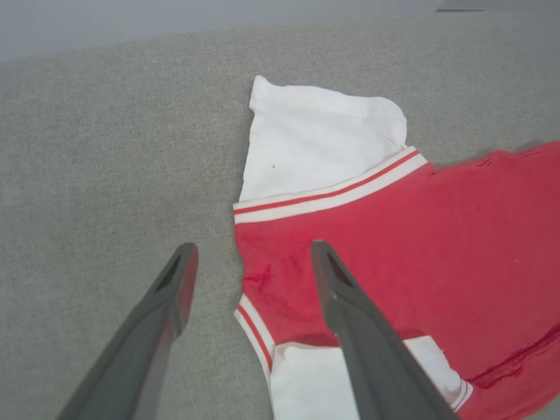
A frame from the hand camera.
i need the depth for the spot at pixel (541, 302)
0.27 m

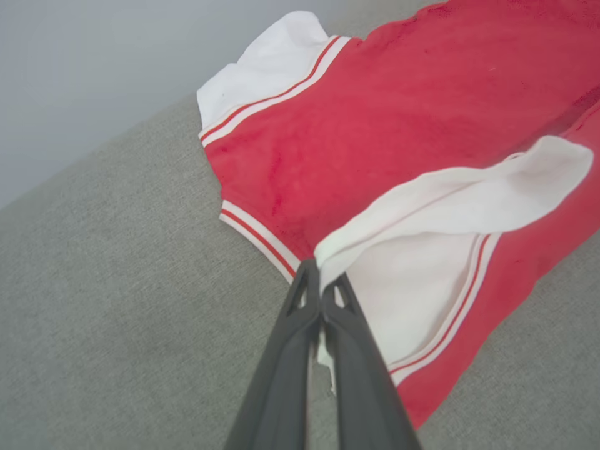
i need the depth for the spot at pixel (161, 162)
0.27 m

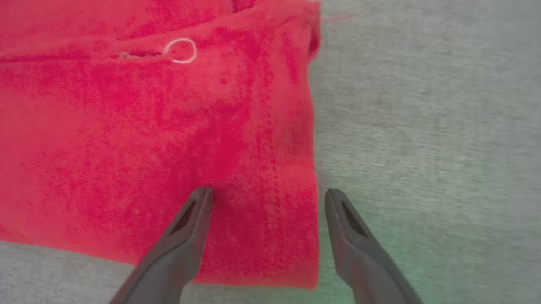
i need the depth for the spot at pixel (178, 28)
0.12 m

